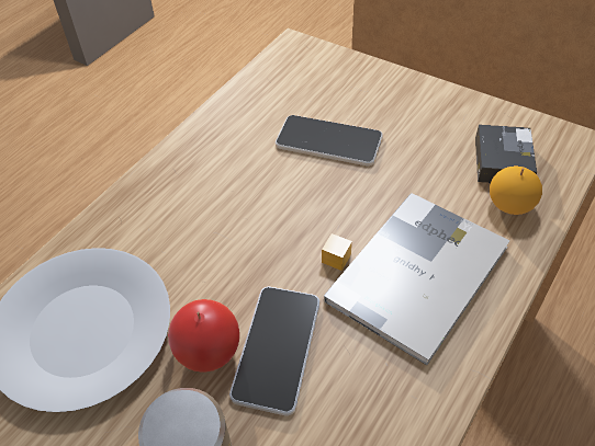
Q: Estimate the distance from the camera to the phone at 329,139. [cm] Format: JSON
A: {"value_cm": 90}
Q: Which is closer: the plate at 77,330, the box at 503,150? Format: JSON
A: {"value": "plate"}
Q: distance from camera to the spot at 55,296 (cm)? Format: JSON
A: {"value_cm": 74}
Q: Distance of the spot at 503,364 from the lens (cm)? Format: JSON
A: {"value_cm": 162}
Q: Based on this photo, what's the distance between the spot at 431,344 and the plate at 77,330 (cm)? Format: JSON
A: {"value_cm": 40}
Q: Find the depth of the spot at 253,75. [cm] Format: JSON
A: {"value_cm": 101}
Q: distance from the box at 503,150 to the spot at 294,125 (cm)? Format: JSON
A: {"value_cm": 29}
